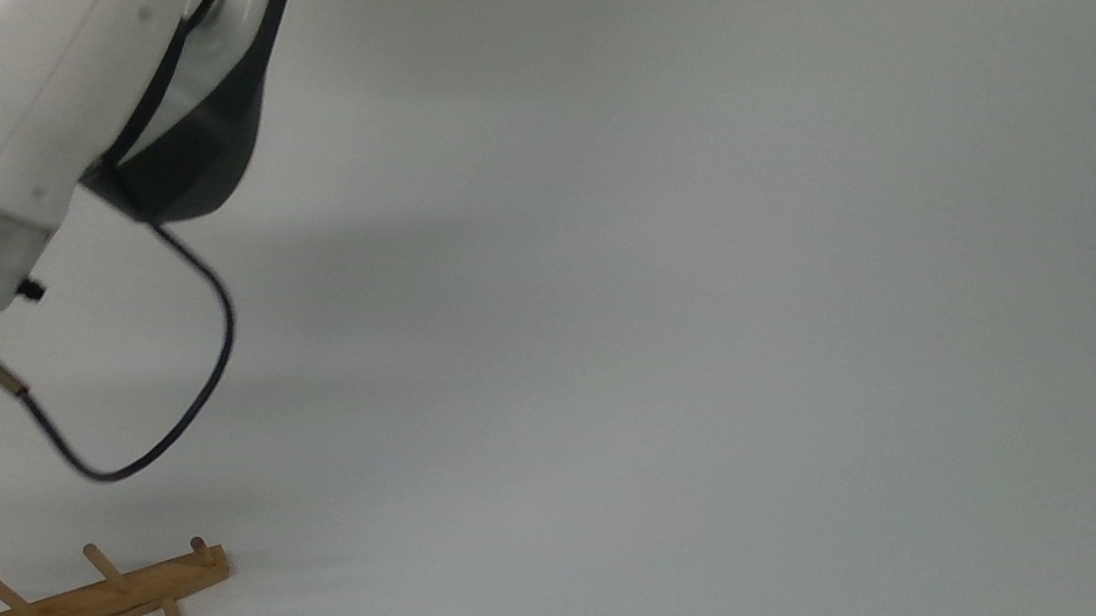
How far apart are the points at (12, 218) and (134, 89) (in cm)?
7.4
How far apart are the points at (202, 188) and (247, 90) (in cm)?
5.4
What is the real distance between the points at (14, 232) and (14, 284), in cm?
3.0
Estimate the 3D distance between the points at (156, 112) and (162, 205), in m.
0.052
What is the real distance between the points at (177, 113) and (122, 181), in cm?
4.8
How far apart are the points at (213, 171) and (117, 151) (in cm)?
4.6
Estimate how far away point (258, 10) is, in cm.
62.3
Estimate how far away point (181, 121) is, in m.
0.589
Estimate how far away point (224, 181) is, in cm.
62.2
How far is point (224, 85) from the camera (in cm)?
60.0
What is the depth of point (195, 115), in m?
0.592
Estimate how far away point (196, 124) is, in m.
0.593
